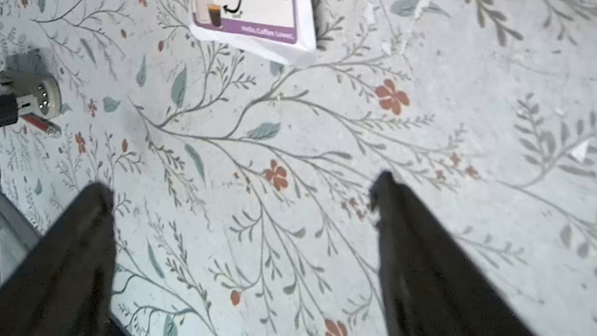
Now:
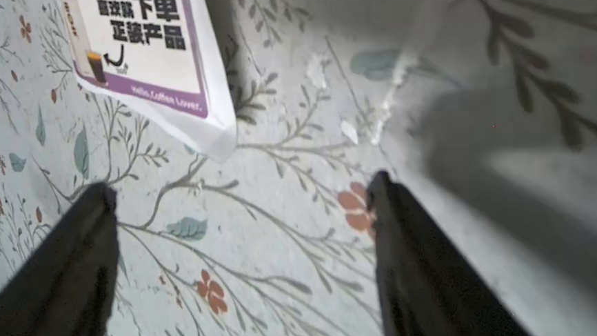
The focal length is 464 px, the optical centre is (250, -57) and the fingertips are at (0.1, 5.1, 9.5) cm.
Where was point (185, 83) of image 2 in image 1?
[284, 21]
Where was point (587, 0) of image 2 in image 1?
out of view
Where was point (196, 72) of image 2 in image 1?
[293, 14]
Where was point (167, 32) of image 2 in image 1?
out of view
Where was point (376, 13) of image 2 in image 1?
out of view
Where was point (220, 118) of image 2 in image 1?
[306, 43]
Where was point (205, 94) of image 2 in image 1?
[297, 28]
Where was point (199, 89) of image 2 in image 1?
[294, 24]
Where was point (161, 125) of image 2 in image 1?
[259, 53]
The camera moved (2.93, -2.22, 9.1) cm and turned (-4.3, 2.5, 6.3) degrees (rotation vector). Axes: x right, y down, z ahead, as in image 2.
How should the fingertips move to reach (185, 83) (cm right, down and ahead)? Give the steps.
Match in image 1: (284, 21)
Lens distortion: small
Corrected for the turn = (284, 21) rotated by (4.3, -2.5, -6.3) degrees = (270, -18)
Shift in y = -18 - 83 = -101 px
Pixels from centre = -18 - (-57) = 39 px
Depth = (focal length × move down - pixels from centre × move ahead) / shift = (464 × (-2.22) - 39 × 9.1) / (-101) = (-1030.08 - 354.9) / (-101) = -1384.98 / (-101) = 13.7 cm
Right of the camera ≈ -1.9 cm
Down from the camera ≈ 3.9 cm
Offset = (right, down, depth) - fingertips = (-1.9, 3.9, 13.7) - (0.1, 5.1, 9.5) = (-2.0, -1.2, 4.2) cm
Between the fingers? no
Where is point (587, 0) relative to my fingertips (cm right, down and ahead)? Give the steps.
Match in image 1: out of view, so can't triangulate
Estimated depth ≈ 7.6 cm
Right of the camera = (x - centre x) × depth / focal length = (587 - 250) × 7.6 / 464 = 5.5 cm
Down from the camera = (y - centre y) × depth / focal length = (0 - (-57)) × 7.6 / 464 = 0.9 cm
Offset = (right, down, depth) - fingertips = (5.5, 0.9, 7.6) - (0.1, 5.1, 9.5) = (5.4, -4.2, -1.9) cm
Between the fingers? no
